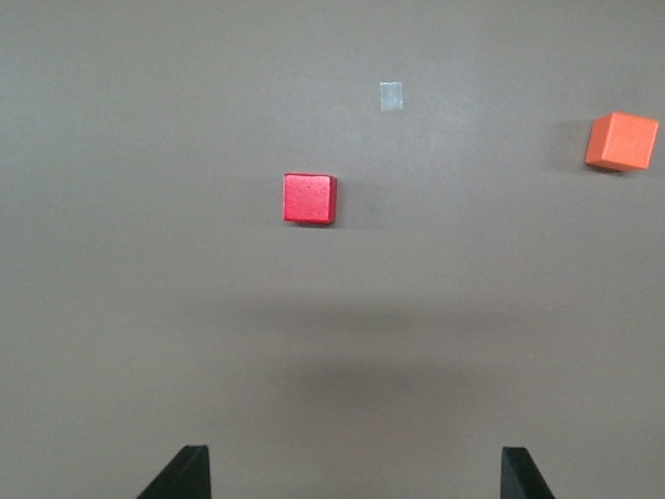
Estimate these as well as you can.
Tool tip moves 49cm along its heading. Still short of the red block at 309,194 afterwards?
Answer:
No.
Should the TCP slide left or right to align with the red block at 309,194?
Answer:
left
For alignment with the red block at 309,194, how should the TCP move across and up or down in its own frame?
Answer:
7.1cm left, 11.0cm up.
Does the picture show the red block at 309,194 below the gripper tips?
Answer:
No.
